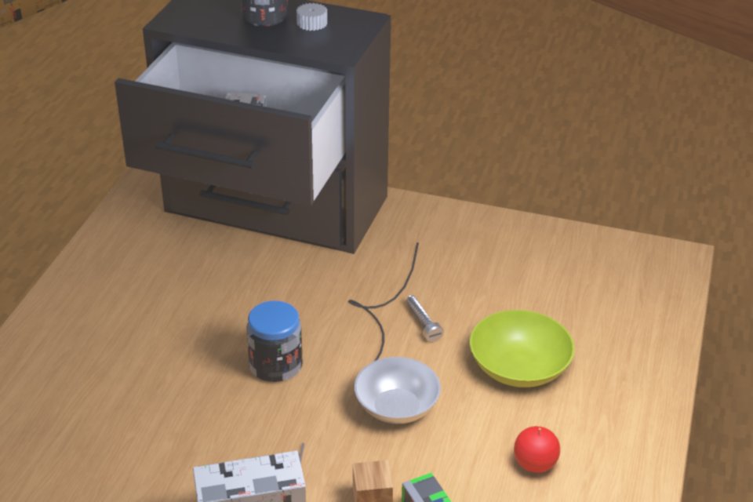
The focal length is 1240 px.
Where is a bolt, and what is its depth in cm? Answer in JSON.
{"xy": [429, 326], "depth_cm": 184.8}
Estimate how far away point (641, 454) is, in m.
1.691
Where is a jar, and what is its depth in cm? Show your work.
Location: (274, 341)
Edge pixels: (271, 300), (277, 381)
Size in the image = √((277 − 271)² + (381 − 300)²) = 81 px
Real size ≈ 11.6 cm
Depth = focal length × real size ÷ size in the image = 1240 × 11.6 ÷ 81 = 177.6 cm
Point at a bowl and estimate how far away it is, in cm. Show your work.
Location: (522, 347)
Edge pixels: (471, 348), (573, 348)
Size in the image = 573 − 471 = 102 px
Real size ≈ 14.8 cm
Depth = focal length × real size ÷ size in the image = 1240 × 14.8 ÷ 102 = 179.9 cm
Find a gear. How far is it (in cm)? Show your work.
Location: (311, 16)
Edge pixels: (296, 16), (326, 16)
Size in the image = 326 − 296 = 30 px
Real size ≈ 4.6 cm
Depth = focal length × real size ÷ size in the image = 1240 × 4.6 ÷ 30 = 190.1 cm
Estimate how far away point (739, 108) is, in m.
3.679
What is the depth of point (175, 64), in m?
1.963
